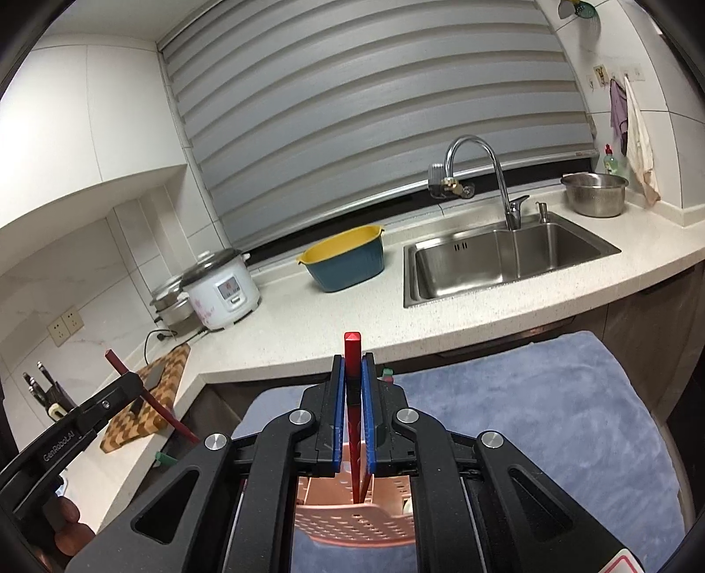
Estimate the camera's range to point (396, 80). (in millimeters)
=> 733 millimeters
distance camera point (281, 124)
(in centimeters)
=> 86.7 centimeters
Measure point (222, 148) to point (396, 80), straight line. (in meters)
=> 0.747 meters
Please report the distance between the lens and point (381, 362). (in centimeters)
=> 50.4 centimeters
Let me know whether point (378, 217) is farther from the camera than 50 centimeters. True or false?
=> True
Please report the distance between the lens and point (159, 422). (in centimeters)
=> 44.9 centimeters
